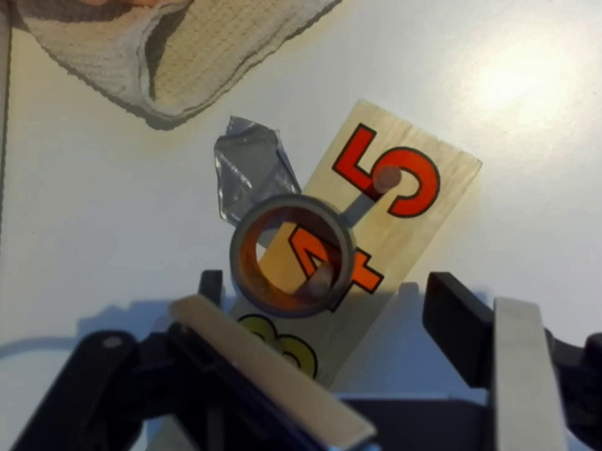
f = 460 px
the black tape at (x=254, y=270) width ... 48 mm
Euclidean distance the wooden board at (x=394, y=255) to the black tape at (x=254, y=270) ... 58 mm
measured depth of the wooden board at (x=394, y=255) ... 188 mm
